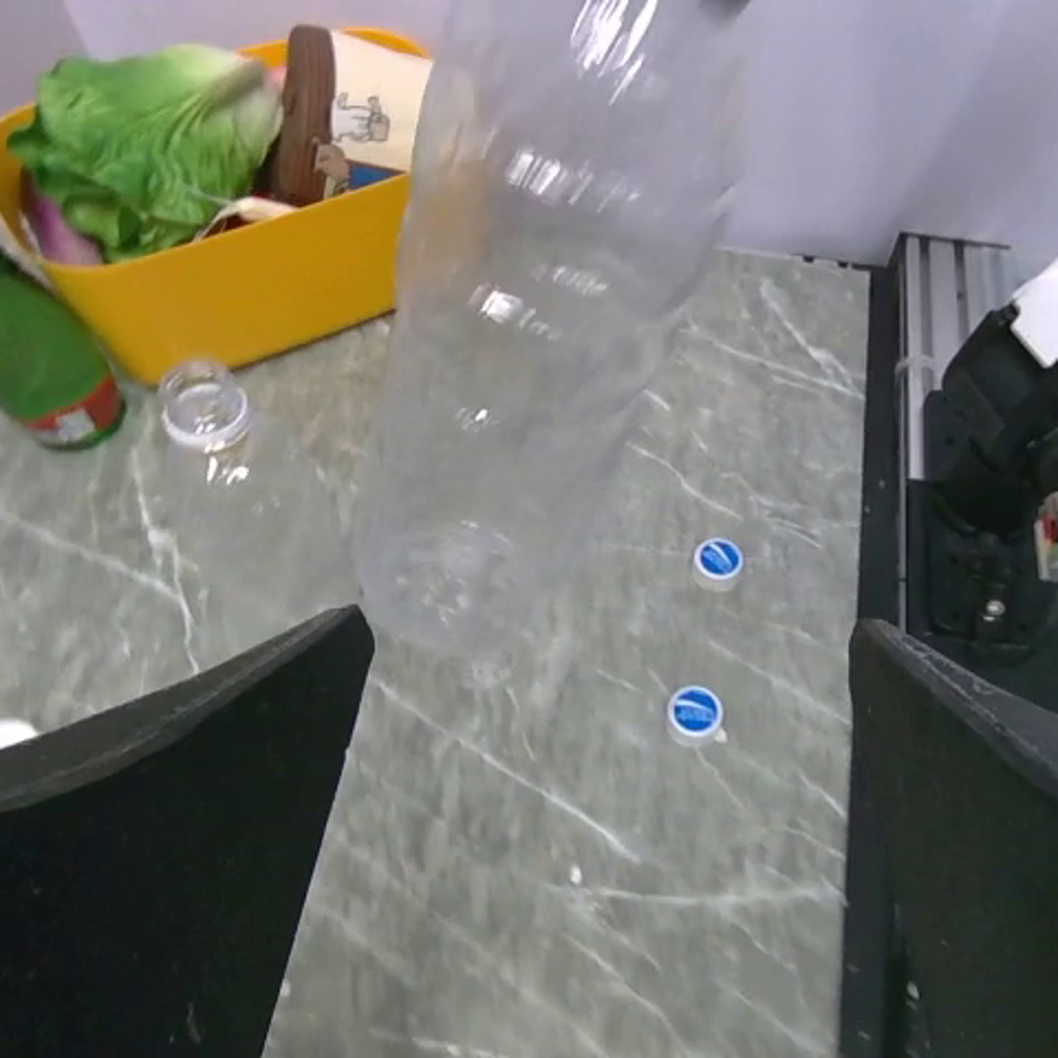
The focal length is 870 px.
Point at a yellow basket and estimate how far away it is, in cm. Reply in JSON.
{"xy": [241, 296], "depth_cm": 55.9}
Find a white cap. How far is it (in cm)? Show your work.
Pixel: (693, 710)
Edge pixels: (695, 686), (695, 743)
Span in the image = 743 - 686 = 57 px
Real span ≈ 3.1 cm
Distance = focal length * real span / span in the image = 870 * 3.1 / 57 = 47.3 cm
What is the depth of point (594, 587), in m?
0.527
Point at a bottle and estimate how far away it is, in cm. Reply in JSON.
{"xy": [31, 353], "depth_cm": 50.8}
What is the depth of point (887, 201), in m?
0.718
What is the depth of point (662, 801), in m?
0.454
